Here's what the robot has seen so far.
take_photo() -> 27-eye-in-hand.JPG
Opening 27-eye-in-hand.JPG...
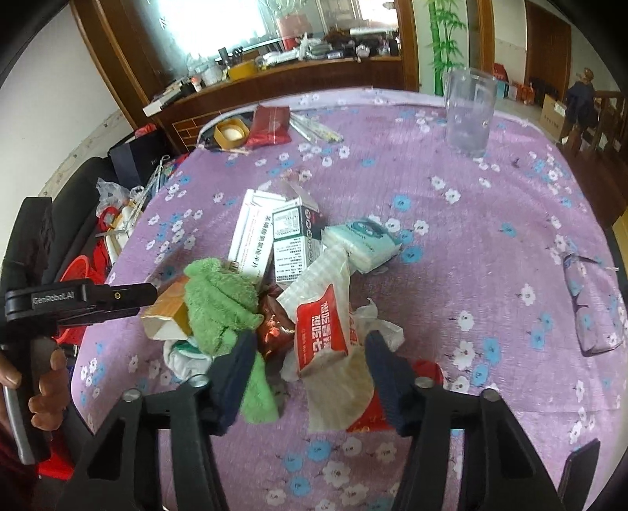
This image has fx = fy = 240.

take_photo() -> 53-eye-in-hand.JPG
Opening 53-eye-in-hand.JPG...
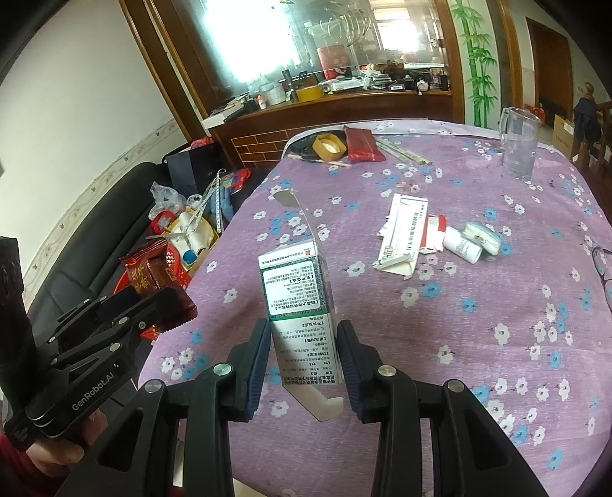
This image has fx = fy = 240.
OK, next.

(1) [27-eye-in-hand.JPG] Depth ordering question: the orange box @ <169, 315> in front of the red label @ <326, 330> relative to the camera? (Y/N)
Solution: N.
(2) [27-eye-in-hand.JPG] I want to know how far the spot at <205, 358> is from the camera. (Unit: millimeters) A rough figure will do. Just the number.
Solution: 203
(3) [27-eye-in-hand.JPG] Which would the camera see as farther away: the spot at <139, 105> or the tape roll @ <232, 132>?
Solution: spot at <139, 105>
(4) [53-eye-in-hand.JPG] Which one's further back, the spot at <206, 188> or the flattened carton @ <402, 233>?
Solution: spot at <206, 188>
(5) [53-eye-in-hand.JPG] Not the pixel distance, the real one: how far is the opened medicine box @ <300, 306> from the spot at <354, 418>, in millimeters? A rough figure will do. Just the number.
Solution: 160
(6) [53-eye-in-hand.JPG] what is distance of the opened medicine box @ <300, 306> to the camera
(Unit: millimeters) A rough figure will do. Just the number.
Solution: 116
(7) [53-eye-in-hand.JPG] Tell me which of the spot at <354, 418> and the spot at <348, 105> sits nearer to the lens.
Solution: spot at <354, 418>
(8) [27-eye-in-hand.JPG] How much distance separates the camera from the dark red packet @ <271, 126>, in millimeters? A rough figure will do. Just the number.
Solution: 425
